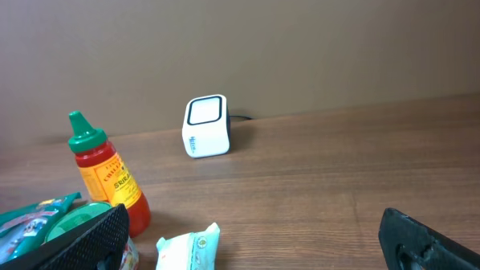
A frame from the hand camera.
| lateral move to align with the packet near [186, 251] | left: 0.071 m |
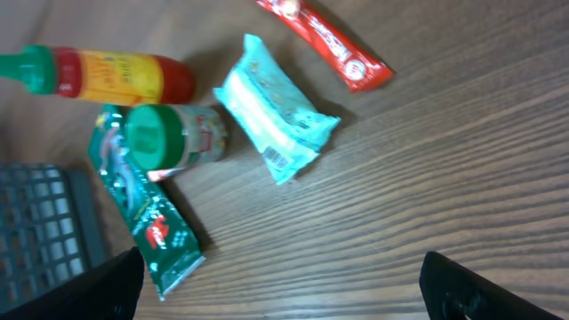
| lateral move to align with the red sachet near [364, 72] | right: 0.064 m |
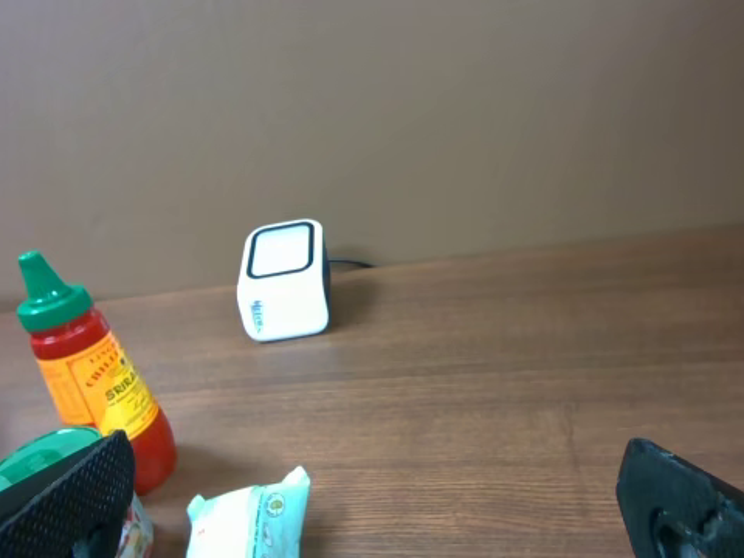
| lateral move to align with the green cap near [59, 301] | left: 0.194 m |
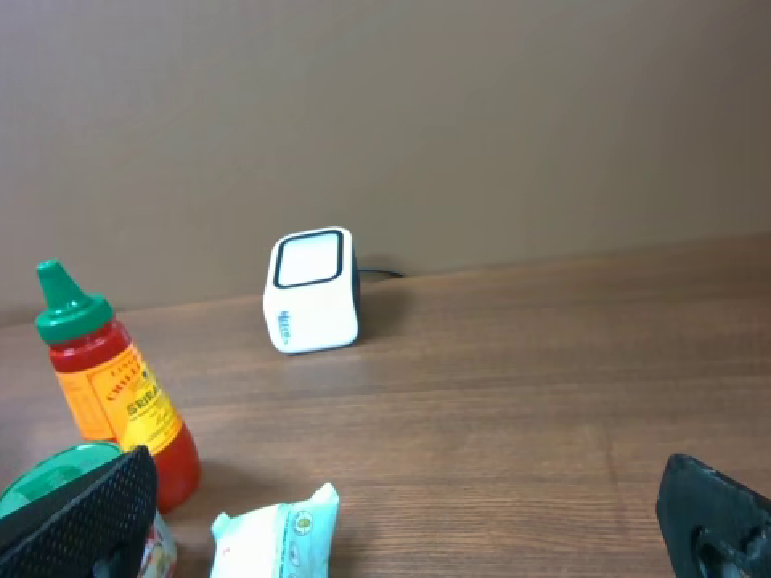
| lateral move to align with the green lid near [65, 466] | left: 0.190 m |
